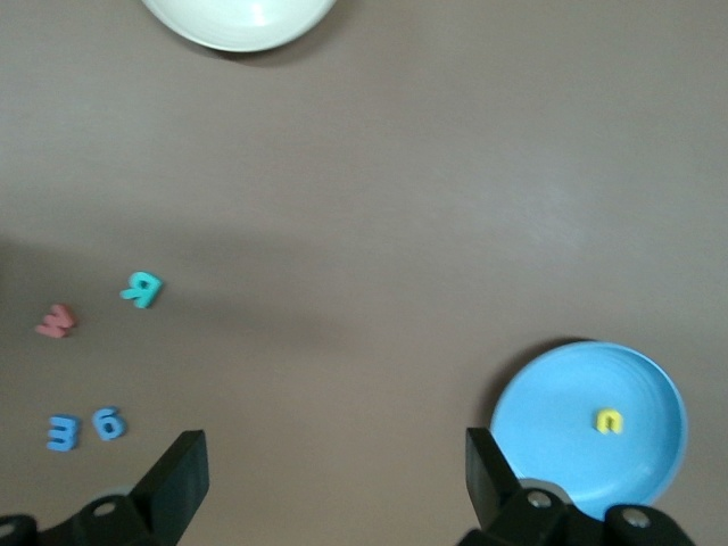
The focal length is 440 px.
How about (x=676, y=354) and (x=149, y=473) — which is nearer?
(x=149, y=473)

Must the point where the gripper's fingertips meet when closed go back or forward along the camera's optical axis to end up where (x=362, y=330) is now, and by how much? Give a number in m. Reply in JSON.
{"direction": "forward", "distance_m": 0.285}

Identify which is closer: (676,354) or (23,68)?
(23,68)

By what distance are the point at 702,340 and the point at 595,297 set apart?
125mm

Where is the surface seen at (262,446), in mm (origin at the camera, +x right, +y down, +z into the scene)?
(-110, 182, 464)

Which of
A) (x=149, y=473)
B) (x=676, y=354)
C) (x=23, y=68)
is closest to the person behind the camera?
(x=149, y=473)

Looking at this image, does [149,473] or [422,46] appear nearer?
[149,473]

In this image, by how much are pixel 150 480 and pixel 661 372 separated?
469 millimetres

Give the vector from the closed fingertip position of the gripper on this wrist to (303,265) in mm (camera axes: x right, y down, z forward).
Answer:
(-52, -69, 276)

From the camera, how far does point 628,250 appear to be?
440mm

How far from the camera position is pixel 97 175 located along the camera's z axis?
427 mm

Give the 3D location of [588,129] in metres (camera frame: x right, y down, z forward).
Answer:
(0.217, -0.142, 0.426)

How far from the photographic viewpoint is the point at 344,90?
42.0cm

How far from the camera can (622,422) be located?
0.456 m

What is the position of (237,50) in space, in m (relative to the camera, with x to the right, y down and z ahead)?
(-0.116, -0.201, 0.391)

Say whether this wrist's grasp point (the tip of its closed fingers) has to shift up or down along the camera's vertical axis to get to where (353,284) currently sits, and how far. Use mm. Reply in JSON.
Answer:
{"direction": "up", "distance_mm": 50}

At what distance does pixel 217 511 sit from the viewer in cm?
47.3

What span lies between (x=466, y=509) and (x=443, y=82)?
1.454 feet

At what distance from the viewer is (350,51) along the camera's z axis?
415mm

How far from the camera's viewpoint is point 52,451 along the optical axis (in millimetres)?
462

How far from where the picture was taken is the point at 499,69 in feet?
1.372

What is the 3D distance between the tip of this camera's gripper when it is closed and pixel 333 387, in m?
0.299

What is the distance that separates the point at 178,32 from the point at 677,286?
21.16 inches

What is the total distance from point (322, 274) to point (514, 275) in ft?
0.634

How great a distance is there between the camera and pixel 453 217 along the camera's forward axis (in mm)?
435

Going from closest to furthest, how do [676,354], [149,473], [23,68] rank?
[149,473]
[23,68]
[676,354]

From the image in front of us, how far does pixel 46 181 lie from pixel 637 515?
520 mm
